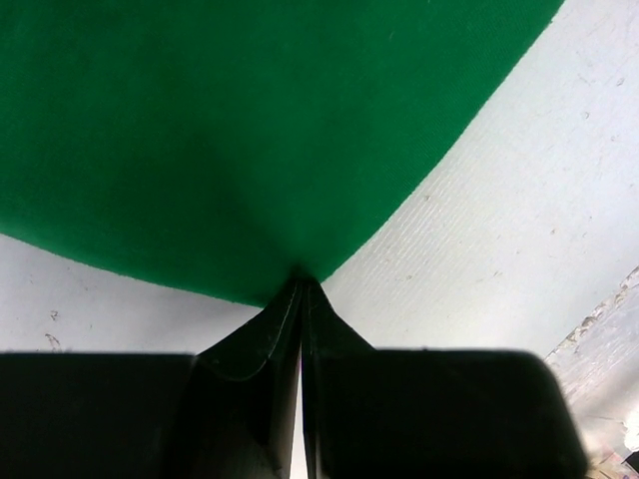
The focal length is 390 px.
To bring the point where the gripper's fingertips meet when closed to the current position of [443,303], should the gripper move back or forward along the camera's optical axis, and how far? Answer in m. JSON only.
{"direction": "forward", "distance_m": 0.043}

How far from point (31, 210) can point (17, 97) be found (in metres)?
0.031

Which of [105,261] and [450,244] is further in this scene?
[450,244]

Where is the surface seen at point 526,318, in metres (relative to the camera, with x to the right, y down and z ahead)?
(0.127, 0.044, 0.233)

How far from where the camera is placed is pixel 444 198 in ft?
0.507

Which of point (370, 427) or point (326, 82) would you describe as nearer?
point (370, 427)

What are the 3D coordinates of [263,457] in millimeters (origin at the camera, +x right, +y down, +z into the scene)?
(-9, 37, 67)

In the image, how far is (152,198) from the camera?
0.122 meters

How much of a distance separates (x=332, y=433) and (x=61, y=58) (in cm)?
11.2

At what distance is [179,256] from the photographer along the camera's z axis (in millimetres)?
132

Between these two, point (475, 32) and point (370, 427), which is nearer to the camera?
point (370, 427)

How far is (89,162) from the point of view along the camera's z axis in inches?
4.40

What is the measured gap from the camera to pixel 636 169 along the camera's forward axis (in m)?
0.191

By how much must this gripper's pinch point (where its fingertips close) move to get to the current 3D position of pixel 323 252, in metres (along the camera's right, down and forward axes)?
(0.009, -0.014, 0.002)

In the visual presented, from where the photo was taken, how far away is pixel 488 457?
30mm

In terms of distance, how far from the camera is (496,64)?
0.131 metres

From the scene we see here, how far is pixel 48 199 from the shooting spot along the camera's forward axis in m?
0.112

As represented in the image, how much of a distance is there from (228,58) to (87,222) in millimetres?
65

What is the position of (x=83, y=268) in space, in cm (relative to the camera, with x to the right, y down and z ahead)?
(-7.0, 0.7, 11.6)

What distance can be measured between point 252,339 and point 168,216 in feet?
0.191

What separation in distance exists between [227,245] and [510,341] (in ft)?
0.635

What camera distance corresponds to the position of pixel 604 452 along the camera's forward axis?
0.515 meters

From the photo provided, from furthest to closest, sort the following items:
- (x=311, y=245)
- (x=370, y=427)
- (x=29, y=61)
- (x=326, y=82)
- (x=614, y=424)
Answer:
(x=614, y=424) → (x=311, y=245) → (x=326, y=82) → (x=29, y=61) → (x=370, y=427)

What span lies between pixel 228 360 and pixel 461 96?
0.381 feet

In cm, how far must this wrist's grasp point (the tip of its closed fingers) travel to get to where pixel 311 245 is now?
1.7

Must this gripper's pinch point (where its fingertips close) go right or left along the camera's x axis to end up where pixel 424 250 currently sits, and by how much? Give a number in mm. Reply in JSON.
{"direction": "right", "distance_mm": 52}

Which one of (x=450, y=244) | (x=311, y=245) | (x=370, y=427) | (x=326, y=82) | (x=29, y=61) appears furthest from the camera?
(x=450, y=244)
